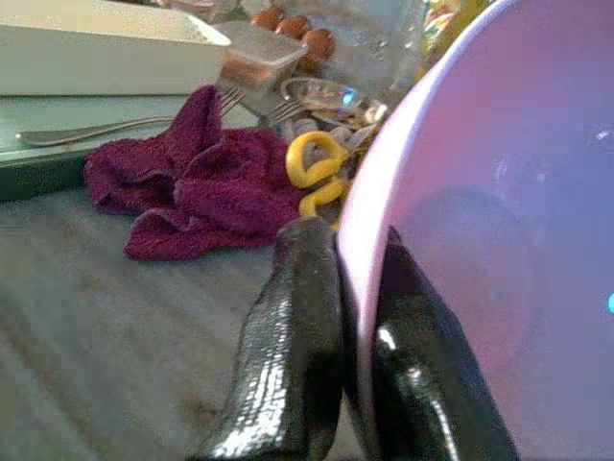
Operator: Distance of the spot at pixel x=95, y=210 from the lens?
a: 9.3 in
b: 4.7 in
Robot: a: 9.3 in
Operator: Is the spot at pixel x=180, y=30 nearer to the point the photo was taken from than the spot at pixel x=288, y=303?
a: Yes
b: No
Robot: b: No
Operator: Which lies at the greater depth: the spot at pixel x=537, y=148 or the spot at pixel x=436, y=27?
a: the spot at pixel x=436, y=27
b: the spot at pixel x=537, y=148
Robot: a: the spot at pixel x=436, y=27
Operator: Which one is closer up, the spot at pixel x=574, y=197 or the spot at pixel x=349, y=299?
a: the spot at pixel x=349, y=299
b: the spot at pixel x=574, y=197
Robot: a: the spot at pixel x=349, y=299
